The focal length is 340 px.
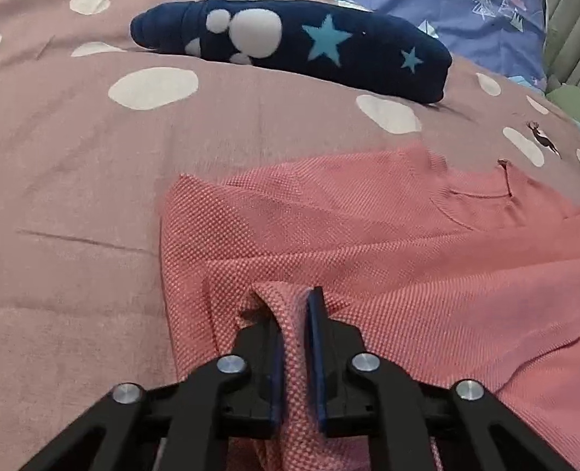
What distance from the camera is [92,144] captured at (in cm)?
17.2

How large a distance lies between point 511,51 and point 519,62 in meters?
0.050

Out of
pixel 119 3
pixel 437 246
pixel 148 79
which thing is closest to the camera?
pixel 437 246

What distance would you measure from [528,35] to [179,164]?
1.324 m

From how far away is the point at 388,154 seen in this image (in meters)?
0.218

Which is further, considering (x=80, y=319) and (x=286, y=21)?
(x=286, y=21)

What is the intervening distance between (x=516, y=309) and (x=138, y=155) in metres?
0.239

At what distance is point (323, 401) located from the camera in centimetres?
7.3

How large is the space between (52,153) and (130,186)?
64mm

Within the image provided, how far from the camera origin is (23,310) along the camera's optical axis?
0.103 meters

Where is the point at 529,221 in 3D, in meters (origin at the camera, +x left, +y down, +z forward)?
(-0.213, -0.009, 0.244)

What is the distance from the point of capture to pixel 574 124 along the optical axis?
66.2cm

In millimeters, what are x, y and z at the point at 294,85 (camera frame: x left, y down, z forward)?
(-4, -135, 282)

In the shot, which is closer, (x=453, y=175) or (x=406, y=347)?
(x=406, y=347)

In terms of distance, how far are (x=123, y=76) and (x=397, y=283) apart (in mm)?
248

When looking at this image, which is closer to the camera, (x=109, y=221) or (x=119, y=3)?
(x=109, y=221)

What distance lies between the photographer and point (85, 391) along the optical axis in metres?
0.094

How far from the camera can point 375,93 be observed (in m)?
0.346

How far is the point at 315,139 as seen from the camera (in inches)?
9.20

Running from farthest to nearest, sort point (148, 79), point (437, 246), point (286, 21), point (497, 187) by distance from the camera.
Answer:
1. point (286, 21)
2. point (497, 187)
3. point (148, 79)
4. point (437, 246)

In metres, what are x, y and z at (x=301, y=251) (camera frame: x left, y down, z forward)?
(-0.005, 0.008, 0.156)

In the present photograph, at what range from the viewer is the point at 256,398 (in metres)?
0.073

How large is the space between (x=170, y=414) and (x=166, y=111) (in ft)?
0.646
